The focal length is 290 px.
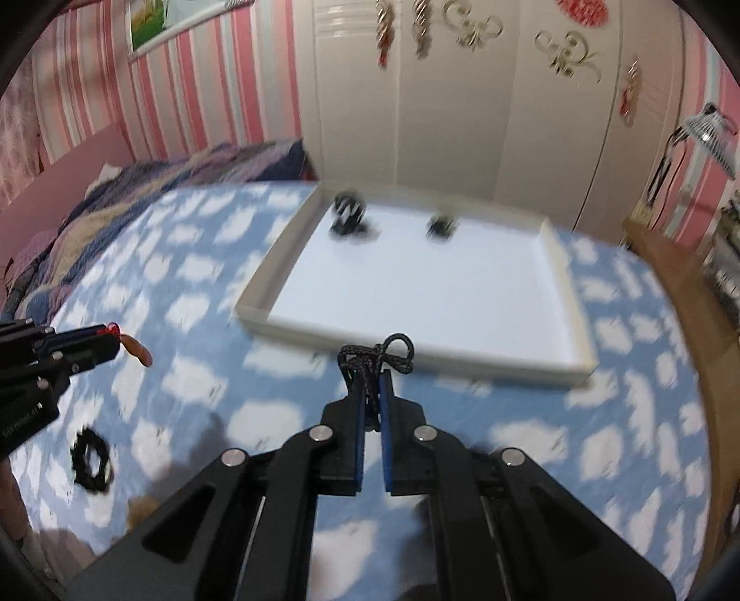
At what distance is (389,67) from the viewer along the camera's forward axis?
745 mm

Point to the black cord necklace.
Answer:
(377, 353)

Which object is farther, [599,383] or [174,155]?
[174,155]

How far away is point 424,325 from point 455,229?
0.168 metres

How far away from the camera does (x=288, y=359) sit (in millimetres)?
244

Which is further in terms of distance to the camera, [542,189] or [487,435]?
[542,189]

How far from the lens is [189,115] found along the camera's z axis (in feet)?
4.871

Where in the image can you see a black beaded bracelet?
(92, 459)

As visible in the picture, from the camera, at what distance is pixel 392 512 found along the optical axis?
6.38 inches

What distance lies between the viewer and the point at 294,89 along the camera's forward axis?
4.346 ft

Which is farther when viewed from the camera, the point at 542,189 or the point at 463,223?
the point at 542,189

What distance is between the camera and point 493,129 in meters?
0.830

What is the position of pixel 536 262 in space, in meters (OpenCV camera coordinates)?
(0.219, -0.055, 0.329)

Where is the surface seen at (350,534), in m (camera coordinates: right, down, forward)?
(-0.014, 0.161, 0.150)

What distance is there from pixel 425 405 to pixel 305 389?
99 millimetres

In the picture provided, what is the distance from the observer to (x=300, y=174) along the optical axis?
3.398 feet

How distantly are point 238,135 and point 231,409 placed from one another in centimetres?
207.7

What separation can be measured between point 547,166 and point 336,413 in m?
1.186

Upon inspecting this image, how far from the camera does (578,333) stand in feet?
0.752
